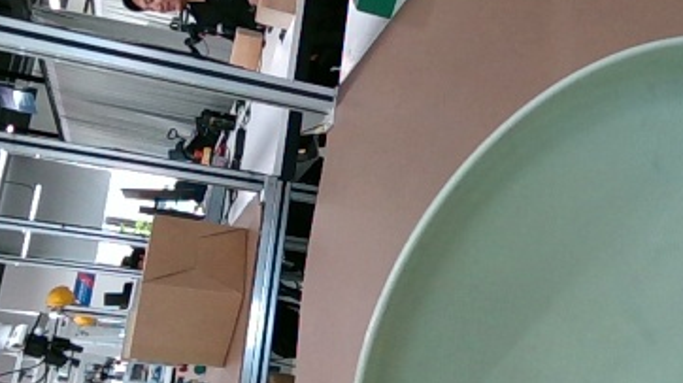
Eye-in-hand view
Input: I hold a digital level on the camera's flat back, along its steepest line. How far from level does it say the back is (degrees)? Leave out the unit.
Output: 77
